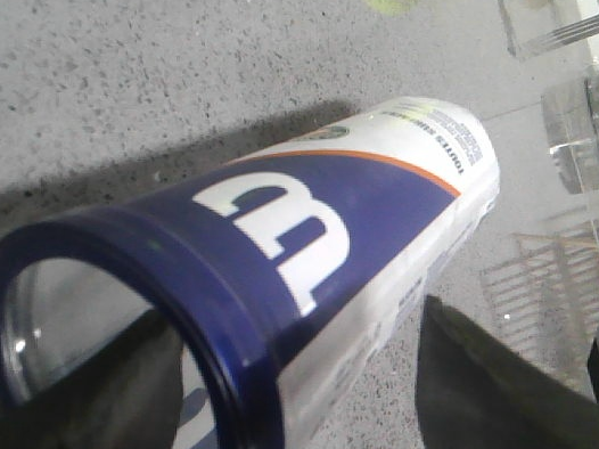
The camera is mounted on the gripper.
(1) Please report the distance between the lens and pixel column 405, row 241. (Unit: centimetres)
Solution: Around 14.2 cm.
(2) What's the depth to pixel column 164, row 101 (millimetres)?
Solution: About 197 mm.
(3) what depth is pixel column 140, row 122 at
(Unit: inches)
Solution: Approximately 7.3 in.
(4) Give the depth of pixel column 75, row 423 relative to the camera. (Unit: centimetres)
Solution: About 7.3 cm.
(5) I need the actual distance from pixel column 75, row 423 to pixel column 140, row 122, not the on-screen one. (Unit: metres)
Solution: It comes to 0.130 m.
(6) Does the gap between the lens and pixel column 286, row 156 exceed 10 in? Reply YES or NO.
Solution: NO
